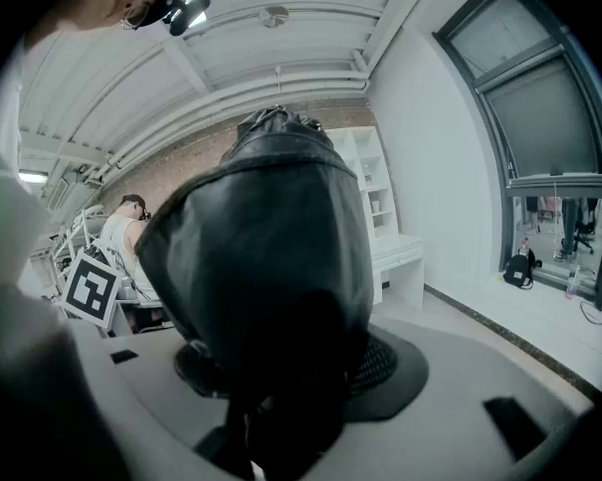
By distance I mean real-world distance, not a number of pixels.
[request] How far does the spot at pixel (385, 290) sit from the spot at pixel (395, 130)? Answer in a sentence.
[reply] The distance is about 1.88 metres.
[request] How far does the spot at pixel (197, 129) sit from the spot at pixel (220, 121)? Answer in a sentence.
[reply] The distance is about 0.31 metres.
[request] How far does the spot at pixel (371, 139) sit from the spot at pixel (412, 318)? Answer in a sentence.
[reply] The distance is about 1.86 metres.
